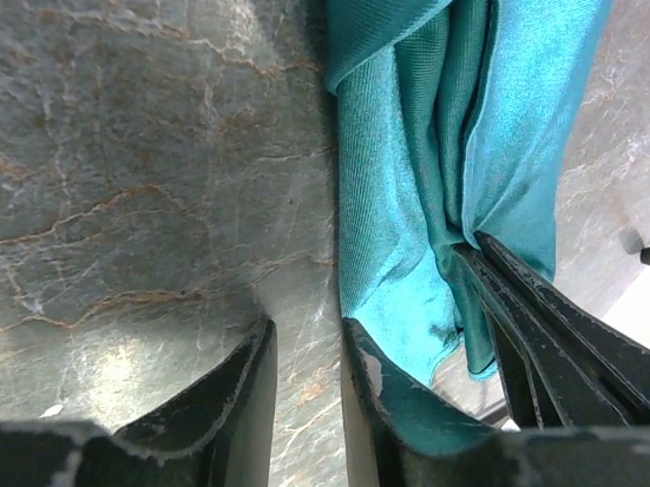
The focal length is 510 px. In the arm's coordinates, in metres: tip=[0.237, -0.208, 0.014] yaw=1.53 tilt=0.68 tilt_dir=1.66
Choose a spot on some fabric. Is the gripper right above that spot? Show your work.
Fabric: pixel (461, 57)
Spot straight below the gripper: (290, 313)
Error right in the picture: about 0.042 m
Error up in the picture: about 0.071 m
Picture right, in the arm's axes = (cos(yaw), sin(yaw)) = (cos(1.53), sin(1.53)) = (0.041, 0.999)
Picture up, in the arm's axes = (-sin(yaw), cos(yaw)) = (-0.999, 0.041)
Move = error right * picture right + error up * picture up = 0.042 * (0.041, 0.999) + 0.071 * (-0.999, 0.041) = (-0.069, 0.045) m
Goal = tip + move = (0.237, -0.208) + (-0.069, 0.045) = (0.168, -0.163) m
Distance to move = sqrt((-0.069)^2 + 0.045^2) = 0.082 m
Lined up (within 0.02 m)? 0.082 >= 0.02, so no
